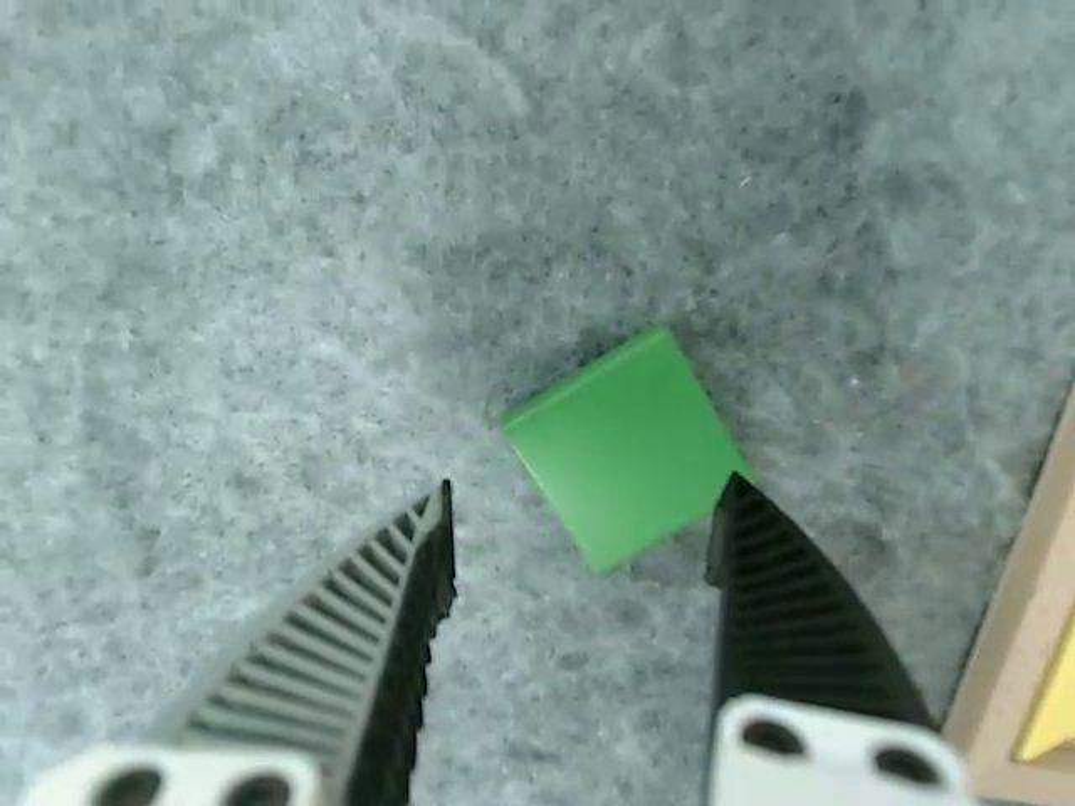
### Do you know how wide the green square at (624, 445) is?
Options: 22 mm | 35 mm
35 mm

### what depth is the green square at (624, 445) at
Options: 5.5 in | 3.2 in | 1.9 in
5.5 in

